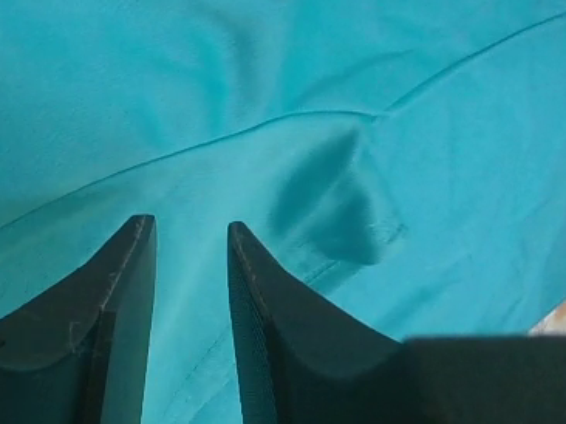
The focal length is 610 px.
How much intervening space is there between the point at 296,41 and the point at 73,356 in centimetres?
14.9

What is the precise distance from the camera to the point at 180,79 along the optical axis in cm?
15.7

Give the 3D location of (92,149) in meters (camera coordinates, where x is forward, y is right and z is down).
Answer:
(0.145, -0.047, -0.015)

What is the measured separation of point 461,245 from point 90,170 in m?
0.257

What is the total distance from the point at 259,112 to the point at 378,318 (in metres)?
0.169

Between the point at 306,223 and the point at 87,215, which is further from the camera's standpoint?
the point at 306,223

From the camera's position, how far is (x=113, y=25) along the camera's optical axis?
5.41 inches

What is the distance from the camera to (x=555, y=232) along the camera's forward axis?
447 mm

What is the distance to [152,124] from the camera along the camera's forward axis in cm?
15.6

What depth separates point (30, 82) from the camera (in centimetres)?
12.7

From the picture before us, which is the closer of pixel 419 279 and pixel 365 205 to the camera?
pixel 365 205

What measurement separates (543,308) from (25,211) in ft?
1.400

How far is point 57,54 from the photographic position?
0.425 feet

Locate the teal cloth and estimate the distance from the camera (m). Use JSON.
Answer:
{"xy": [19, 62], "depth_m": 0.124}

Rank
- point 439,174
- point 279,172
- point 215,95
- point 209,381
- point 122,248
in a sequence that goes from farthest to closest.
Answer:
point 439,174
point 209,381
point 279,172
point 215,95
point 122,248

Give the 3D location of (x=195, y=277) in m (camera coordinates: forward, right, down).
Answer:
(0.203, -0.029, 0.022)

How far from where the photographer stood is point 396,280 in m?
0.320

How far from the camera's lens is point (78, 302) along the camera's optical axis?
0.089 metres
